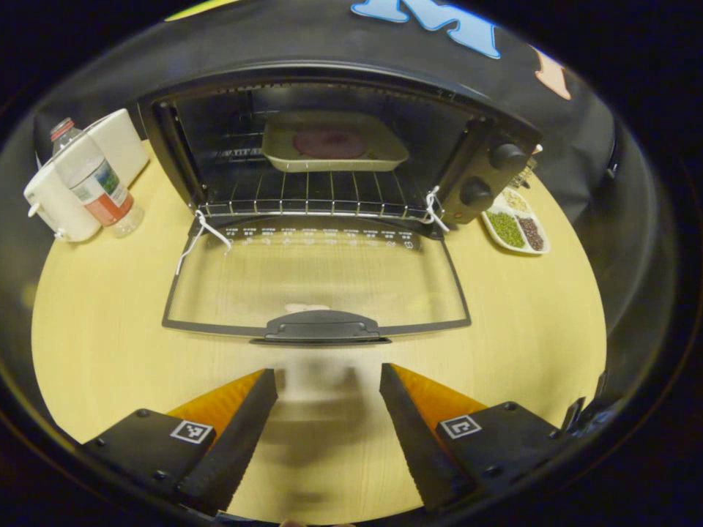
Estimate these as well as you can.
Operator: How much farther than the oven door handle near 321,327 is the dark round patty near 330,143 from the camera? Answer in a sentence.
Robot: Subtracting the depth of the oven door handle near 321,327 from that of the dark round patty near 330,143 gives 5.4 centimeters.
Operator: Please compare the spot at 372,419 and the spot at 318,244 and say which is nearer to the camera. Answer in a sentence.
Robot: Comparing how far the spot at 372,419 and the spot at 318,244 are from the camera, the nearer is the spot at 372,419.
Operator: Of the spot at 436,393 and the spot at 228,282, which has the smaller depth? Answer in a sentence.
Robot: In the depth comparison of the spot at 436,393 and the spot at 228,282, the closer one is the spot at 436,393.
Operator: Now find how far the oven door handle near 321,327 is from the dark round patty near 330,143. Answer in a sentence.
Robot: The distance of the dark round patty near 330,143 from the oven door handle near 321,327 is about 21.3 centimeters.
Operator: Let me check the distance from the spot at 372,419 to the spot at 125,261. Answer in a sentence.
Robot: Taking depth into account, the spot at 372,419 and the spot at 125,261 are 36.5 centimeters apart.
